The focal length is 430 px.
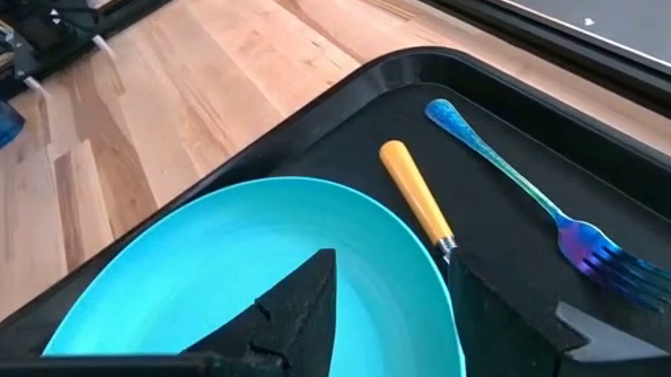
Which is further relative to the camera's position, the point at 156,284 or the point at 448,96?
the point at 448,96

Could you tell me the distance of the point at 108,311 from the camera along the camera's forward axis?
28.3 centimetres

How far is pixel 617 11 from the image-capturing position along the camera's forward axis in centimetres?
160.2

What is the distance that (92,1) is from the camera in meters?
0.68

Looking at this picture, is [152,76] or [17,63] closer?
[152,76]

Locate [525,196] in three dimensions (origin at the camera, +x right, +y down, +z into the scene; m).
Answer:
(0.120, 0.005, 0.262)

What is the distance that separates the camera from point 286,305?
0.07 meters

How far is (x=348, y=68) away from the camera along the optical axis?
40.5 centimetres

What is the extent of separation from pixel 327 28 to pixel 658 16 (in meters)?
1.68

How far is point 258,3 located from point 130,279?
15.57 inches

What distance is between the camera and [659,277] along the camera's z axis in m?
0.20

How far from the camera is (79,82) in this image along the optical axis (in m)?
0.58

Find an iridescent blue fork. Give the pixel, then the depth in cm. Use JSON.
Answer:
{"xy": [581, 241], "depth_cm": 22.8}

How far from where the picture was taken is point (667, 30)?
1.46m

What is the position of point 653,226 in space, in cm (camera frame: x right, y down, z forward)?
(17.6, 2.1, 22.4)

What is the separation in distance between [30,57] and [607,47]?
2.342 ft

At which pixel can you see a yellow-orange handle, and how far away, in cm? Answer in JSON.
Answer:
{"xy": [415, 195], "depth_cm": 28.1}

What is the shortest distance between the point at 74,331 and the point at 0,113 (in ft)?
1.32

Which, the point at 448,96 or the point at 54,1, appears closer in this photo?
the point at 448,96
